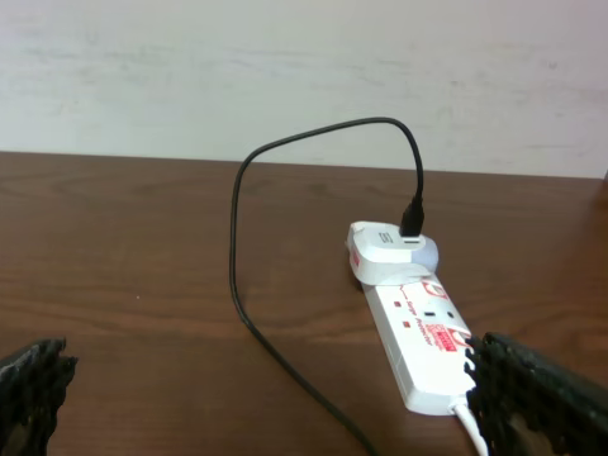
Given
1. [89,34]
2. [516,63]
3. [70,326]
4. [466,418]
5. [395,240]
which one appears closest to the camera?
[466,418]

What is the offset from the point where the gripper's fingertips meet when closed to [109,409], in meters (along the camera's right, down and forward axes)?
(-0.115, 0.084, 0.159)

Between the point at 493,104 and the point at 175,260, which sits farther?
the point at 493,104

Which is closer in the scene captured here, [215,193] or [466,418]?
[466,418]

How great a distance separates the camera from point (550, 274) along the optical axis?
1.454 ft

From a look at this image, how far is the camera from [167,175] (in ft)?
1.797

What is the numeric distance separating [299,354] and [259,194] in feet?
0.852

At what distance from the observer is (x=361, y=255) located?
13.72 inches

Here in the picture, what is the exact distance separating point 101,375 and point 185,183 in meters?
0.309

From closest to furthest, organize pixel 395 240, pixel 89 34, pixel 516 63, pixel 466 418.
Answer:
pixel 466 418 → pixel 395 240 → pixel 89 34 → pixel 516 63

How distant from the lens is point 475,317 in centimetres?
37.4

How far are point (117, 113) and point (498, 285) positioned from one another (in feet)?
1.704

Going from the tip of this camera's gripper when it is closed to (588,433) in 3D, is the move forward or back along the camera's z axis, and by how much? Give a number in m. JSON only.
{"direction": "back", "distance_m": 0.028}

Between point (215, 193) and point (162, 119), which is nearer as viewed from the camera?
point (215, 193)

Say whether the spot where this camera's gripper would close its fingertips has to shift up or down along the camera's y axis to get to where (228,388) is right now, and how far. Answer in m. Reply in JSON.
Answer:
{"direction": "down", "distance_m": 0.076}

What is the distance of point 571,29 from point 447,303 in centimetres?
45.8

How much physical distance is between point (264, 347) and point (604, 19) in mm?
613

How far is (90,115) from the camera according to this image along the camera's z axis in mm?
552

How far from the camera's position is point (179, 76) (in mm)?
542

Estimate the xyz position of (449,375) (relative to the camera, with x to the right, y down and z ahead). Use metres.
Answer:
(0.095, 0.098, 0.283)

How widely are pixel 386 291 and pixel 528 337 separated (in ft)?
0.404

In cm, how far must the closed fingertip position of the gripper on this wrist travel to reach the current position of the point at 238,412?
19.4

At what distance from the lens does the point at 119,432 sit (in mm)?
242

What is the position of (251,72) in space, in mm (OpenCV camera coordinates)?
(-72, -211, 552)

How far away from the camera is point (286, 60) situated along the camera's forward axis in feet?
1.803

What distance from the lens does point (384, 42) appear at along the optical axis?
55.5 cm

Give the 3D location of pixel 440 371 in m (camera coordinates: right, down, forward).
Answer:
(0.090, 0.096, 0.286)
